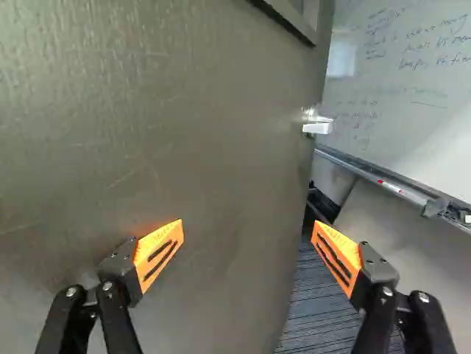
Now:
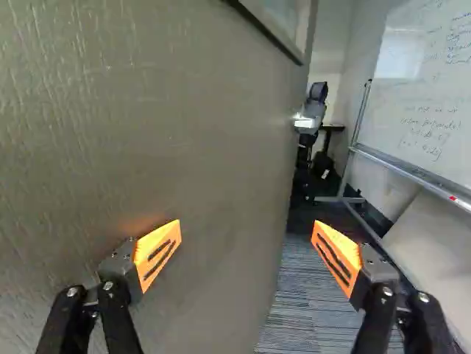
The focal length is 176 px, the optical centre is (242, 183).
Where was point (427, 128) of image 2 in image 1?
[356, 120]
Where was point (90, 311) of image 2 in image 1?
on the gripper
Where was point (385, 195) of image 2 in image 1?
[333, 183]
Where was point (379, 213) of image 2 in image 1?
[329, 200]
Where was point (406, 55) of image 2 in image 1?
[335, 54]
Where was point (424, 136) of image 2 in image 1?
[354, 128]
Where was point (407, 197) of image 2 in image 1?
[349, 184]
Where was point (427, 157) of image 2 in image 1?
[358, 146]
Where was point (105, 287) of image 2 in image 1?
on the gripper
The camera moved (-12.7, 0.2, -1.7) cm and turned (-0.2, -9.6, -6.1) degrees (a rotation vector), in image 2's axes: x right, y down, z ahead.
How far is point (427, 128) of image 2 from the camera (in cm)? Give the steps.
Match in image 1: (356, 120)
Lens distortion: too large to triangulate
Estimated depth ~ 96.7 cm
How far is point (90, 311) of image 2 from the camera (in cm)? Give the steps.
Match in image 1: it moves with the camera, so can't triangulate
Estimated depth ~ 9.9 cm
